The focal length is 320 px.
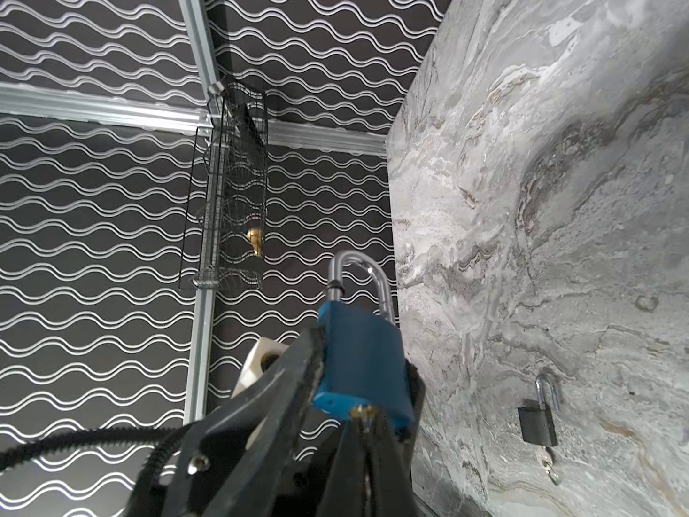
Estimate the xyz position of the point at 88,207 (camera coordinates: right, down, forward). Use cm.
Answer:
(-50.4, -9.4, 66.4)

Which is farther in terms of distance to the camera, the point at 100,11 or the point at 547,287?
the point at 100,11

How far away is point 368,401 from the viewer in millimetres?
100

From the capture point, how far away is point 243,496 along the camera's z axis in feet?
0.292

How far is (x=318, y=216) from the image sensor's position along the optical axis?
75.6 centimetres

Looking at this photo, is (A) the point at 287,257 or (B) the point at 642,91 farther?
(A) the point at 287,257

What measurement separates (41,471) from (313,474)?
2.057 feet

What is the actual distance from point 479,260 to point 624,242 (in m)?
0.175

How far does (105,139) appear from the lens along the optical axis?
71.4 cm

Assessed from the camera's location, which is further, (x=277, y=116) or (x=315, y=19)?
(x=277, y=116)

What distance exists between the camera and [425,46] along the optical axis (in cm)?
58.5

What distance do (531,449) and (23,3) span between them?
93.2cm

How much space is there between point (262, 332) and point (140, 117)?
0.525 meters

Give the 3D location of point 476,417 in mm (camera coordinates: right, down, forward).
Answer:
(167, 186, 386)

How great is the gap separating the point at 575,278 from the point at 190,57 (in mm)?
722

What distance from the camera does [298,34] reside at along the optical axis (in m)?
0.579

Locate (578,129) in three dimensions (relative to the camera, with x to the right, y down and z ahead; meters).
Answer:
(0.200, -0.103, 0.252)

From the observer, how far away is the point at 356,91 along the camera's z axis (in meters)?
0.692

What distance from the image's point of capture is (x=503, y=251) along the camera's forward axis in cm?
34.3

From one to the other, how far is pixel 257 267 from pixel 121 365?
0.281 metres

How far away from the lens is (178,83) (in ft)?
2.234

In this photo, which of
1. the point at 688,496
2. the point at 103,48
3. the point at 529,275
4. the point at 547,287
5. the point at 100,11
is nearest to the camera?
the point at 688,496

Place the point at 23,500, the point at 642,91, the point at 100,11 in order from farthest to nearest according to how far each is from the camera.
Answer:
the point at 100,11, the point at 23,500, the point at 642,91
